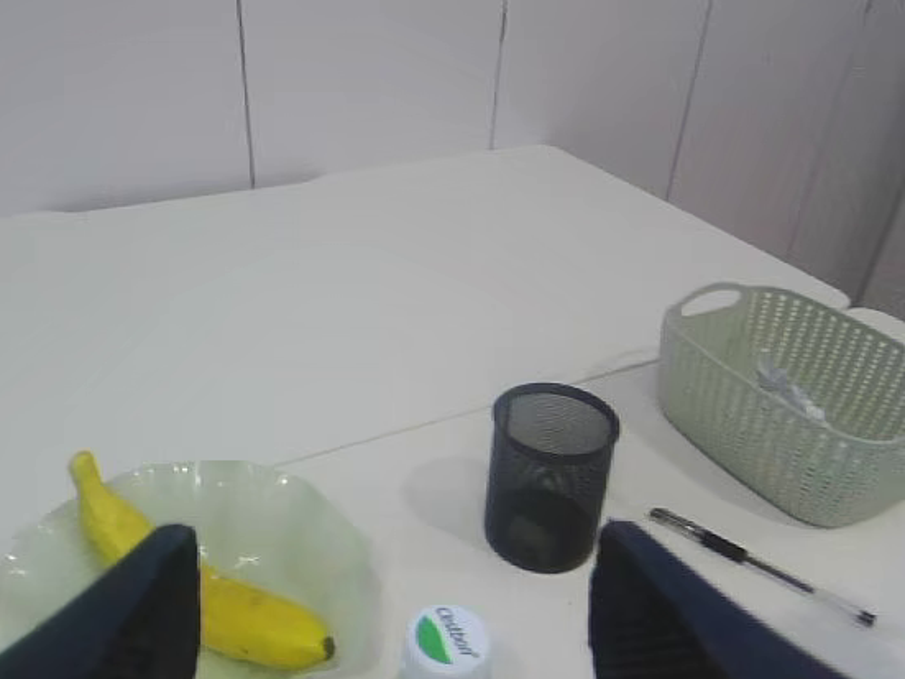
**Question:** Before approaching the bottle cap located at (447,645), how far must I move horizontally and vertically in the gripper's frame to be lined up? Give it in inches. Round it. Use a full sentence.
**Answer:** To center the bottle cap located at (447,645) on the tool axis, the gripper moves 1 inch right and 5 inches down.

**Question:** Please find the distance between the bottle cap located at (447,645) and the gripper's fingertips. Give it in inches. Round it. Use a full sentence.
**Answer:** From the fingertips, the distance to the bottle cap located at (447,645) comes to 7 inches.

